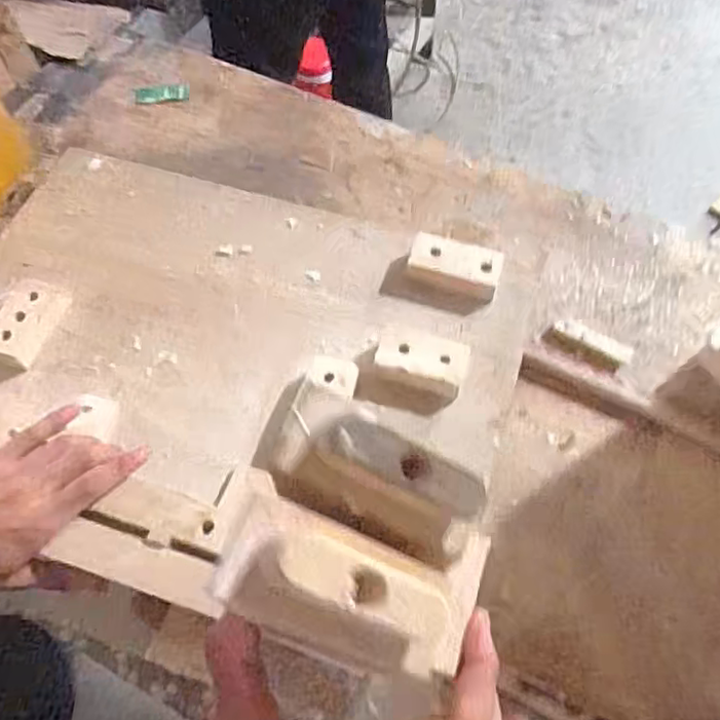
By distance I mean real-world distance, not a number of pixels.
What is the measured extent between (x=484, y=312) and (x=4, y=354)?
41.1 centimetres

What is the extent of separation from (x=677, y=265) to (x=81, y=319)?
58.1cm

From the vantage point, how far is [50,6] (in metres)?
0.863

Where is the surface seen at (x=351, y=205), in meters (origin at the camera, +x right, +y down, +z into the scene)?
(-0.008, -0.167, 0.686)

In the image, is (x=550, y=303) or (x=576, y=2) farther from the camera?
(x=576, y=2)

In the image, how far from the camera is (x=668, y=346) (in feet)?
1.909

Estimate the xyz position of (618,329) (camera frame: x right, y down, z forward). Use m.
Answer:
(0.245, -0.029, 0.590)

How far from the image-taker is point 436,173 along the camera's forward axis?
70.4cm

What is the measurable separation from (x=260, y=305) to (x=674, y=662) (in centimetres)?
44.7

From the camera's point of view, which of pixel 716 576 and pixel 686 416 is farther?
pixel 686 416

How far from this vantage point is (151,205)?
2.124 ft

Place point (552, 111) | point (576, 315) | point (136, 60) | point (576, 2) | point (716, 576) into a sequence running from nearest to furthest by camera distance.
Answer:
point (716, 576) < point (576, 315) < point (136, 60) < point (552, 111) < point (576, 2)

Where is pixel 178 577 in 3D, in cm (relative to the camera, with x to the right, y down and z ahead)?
(-11.5, 13.9, 41.3)

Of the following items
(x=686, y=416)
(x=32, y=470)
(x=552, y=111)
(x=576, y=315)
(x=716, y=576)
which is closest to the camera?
(x=32, y=470)

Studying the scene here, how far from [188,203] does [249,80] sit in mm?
231

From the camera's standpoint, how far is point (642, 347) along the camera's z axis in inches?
22.81

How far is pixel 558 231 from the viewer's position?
0.656m

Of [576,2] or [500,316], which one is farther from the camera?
[576,2]

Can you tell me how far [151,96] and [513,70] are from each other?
1.565 meters

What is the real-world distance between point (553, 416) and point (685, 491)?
0.408 feet

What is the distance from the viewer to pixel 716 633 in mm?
475

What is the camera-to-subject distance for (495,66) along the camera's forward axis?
2013 mm

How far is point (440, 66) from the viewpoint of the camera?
198.5cm
